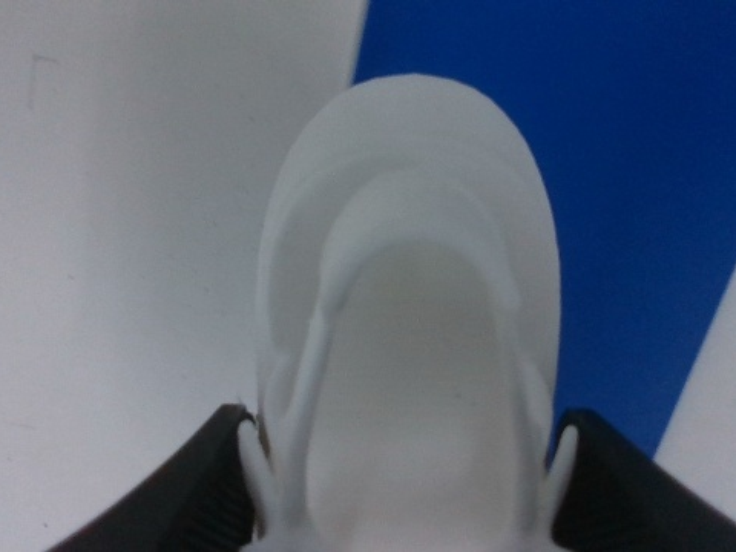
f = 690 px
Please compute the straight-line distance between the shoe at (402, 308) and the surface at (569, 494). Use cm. Approximately 6.2 cm
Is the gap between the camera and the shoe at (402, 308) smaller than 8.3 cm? No
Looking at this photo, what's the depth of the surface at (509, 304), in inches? Approximately 6.6 in
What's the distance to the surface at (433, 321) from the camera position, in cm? Approximately 15.8 cm
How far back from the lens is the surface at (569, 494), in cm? Approximately 10.7 cm
